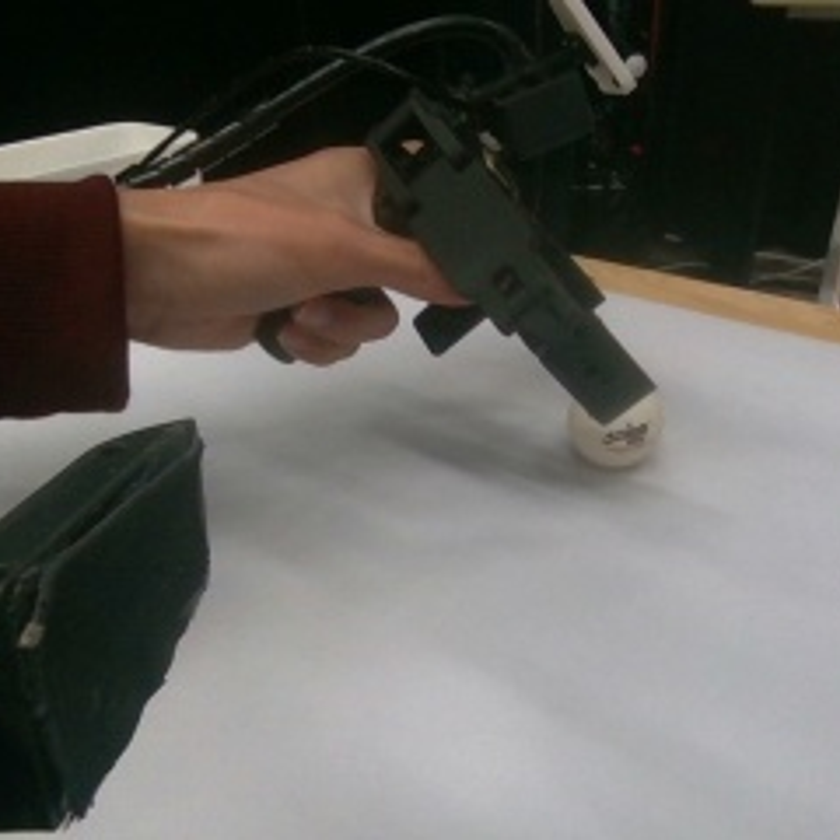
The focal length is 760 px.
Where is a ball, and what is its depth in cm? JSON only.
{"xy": [610, 446], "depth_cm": 31.6}
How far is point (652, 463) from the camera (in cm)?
33.6
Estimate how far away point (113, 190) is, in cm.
24.5
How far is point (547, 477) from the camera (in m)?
0.33
